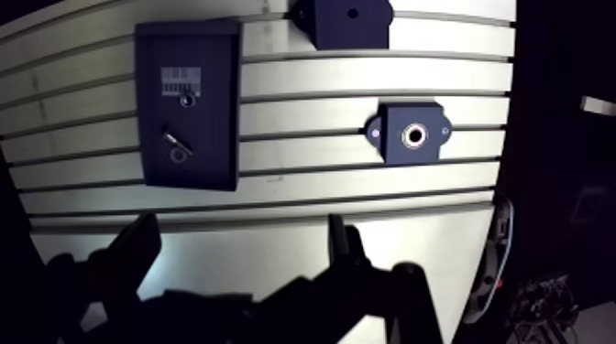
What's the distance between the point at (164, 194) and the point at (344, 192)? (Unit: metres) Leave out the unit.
0.254
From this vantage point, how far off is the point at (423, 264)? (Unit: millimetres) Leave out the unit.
542
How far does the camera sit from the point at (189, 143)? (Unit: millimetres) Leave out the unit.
434
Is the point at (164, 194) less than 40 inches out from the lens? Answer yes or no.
Yes
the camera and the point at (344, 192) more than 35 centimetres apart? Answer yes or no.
Yes
